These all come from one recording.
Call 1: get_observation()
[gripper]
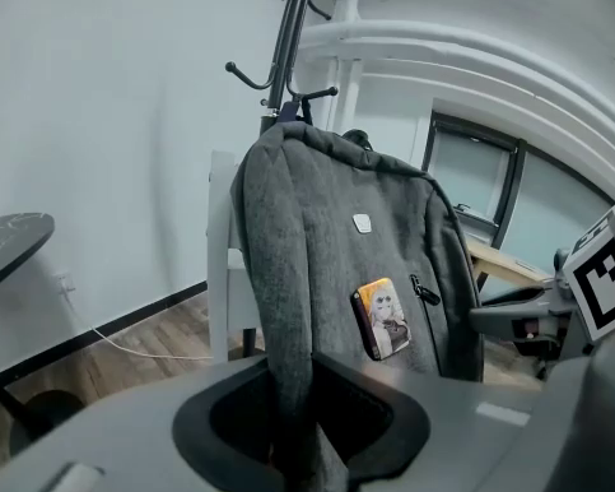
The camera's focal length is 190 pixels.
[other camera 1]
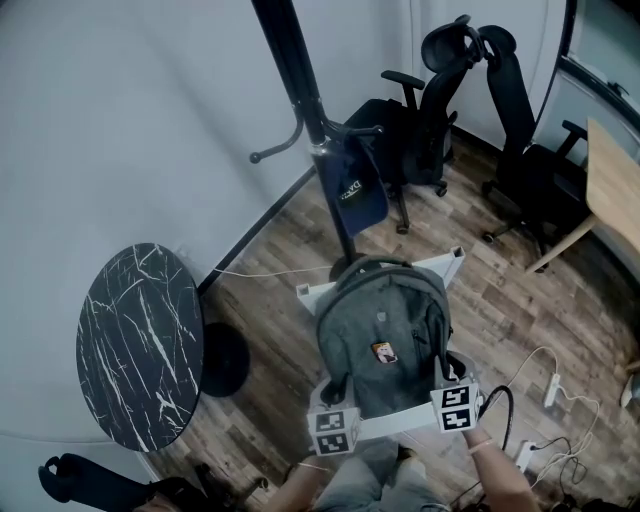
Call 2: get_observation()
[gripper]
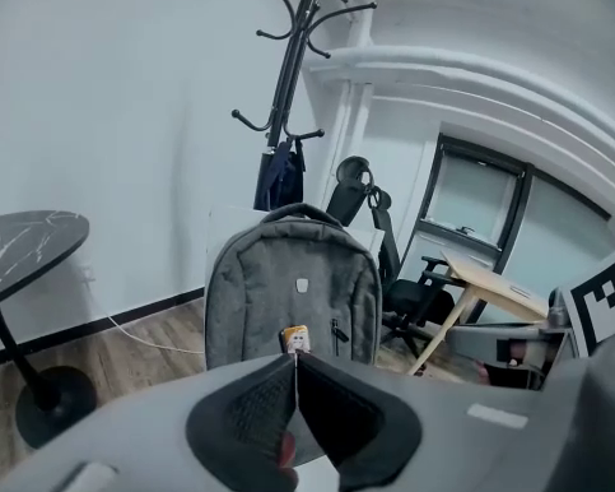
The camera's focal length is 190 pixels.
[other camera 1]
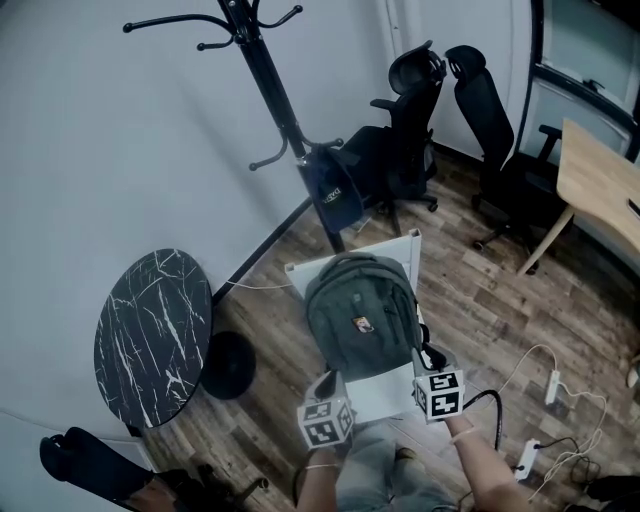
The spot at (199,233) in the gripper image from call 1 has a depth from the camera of 112.0 cm.
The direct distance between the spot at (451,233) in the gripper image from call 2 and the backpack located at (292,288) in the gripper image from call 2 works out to 200.5 cm.
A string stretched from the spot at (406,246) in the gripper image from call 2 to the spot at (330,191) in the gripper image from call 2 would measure 91.9 cm.
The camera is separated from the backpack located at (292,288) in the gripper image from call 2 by 30.8 cm.
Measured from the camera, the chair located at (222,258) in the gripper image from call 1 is 21.5 cm away.
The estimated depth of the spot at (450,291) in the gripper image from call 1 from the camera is 19.7 cm.
